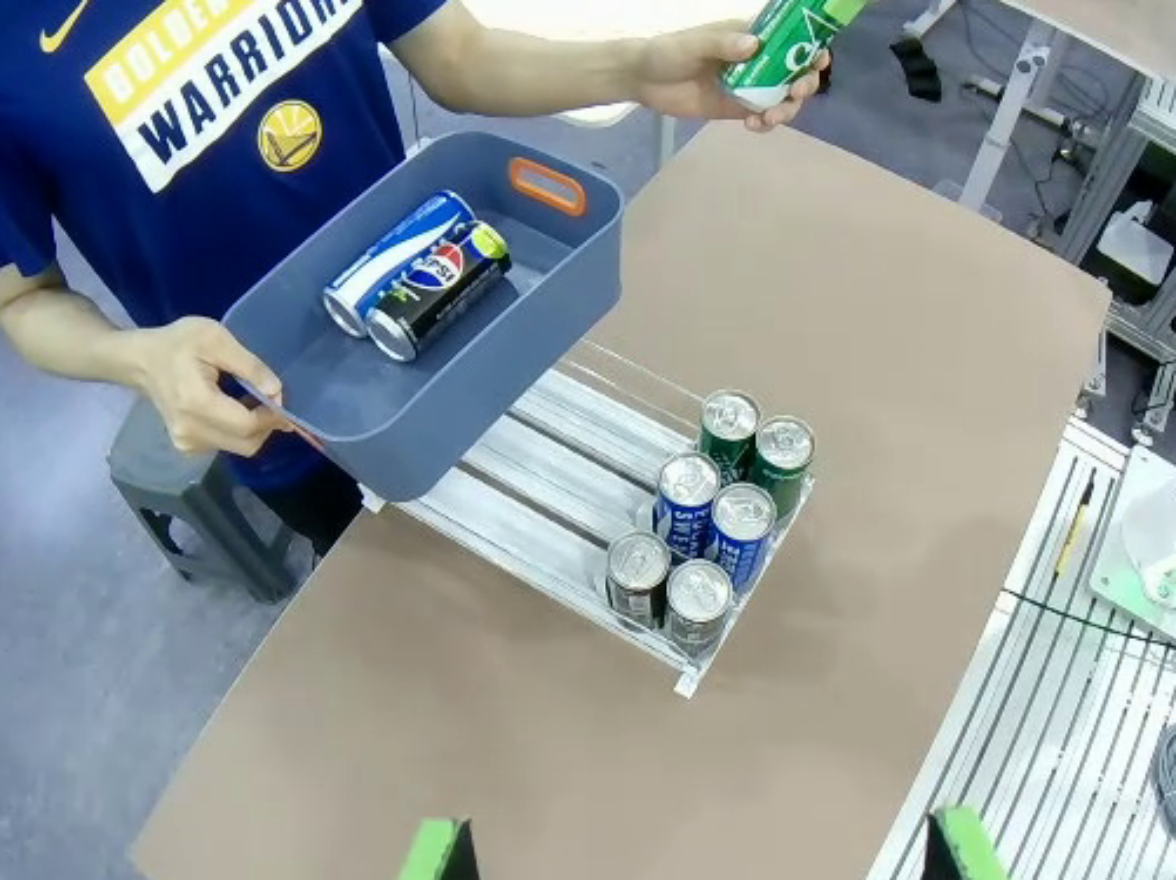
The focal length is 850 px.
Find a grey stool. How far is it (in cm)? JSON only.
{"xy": [170, 486], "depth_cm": 129.9}
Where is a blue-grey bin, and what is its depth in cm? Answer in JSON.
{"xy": [515, 334], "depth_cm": 56.0}
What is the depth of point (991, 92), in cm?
248.2
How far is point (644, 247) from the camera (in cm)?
95.6
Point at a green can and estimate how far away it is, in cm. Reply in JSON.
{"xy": [785, 440], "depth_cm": 70.2}
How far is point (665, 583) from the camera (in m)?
0.672
